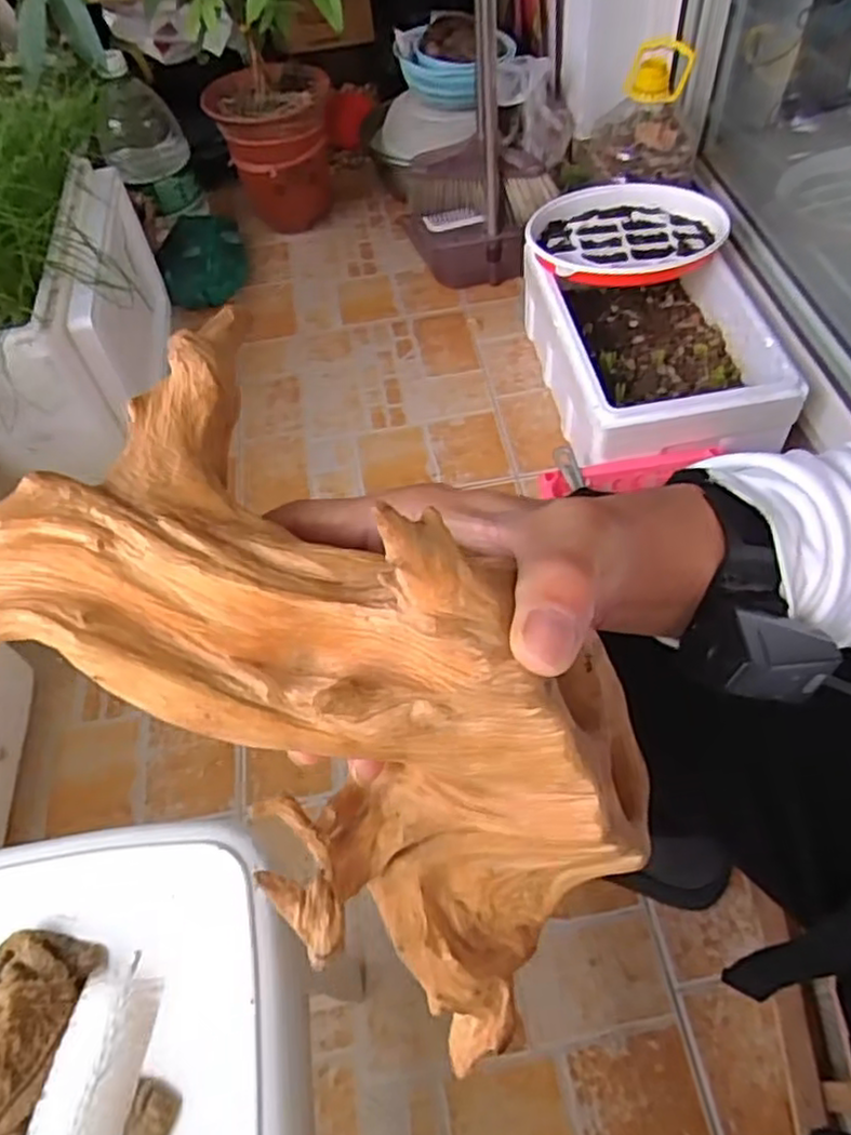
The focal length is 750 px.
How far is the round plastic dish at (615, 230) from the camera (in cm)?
110.6
